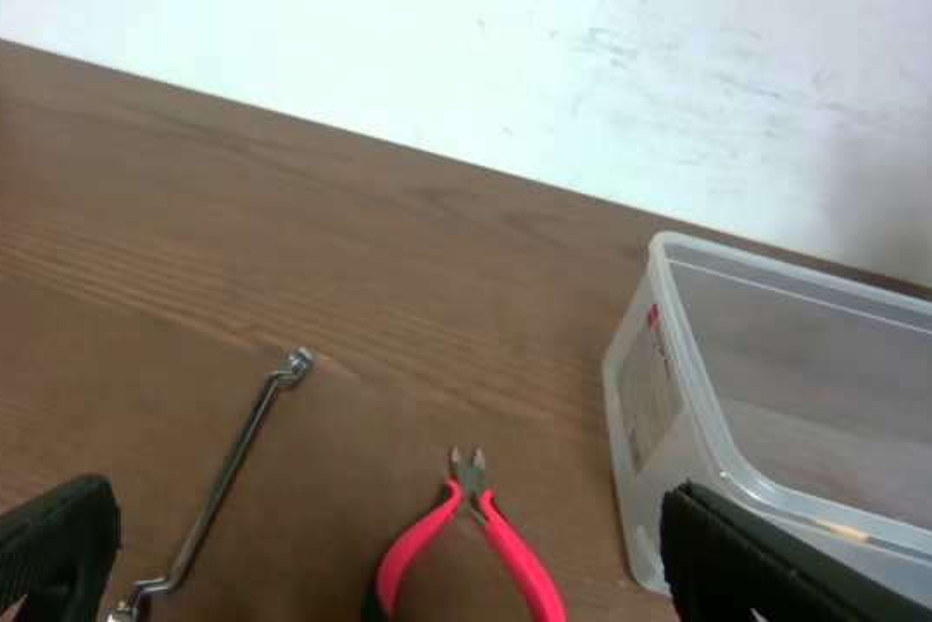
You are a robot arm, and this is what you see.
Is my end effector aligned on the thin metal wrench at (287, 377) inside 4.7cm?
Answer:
No
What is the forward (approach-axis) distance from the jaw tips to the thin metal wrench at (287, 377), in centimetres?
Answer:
19.6cm in the pointing direction.
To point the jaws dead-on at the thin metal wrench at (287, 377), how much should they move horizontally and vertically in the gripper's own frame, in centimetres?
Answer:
Move the gripper 5.9cm to the left and 9.9cm down.
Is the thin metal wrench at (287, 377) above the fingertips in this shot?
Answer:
Yes.
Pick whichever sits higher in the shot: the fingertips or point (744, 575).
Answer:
The fingertips are higher in the shot.
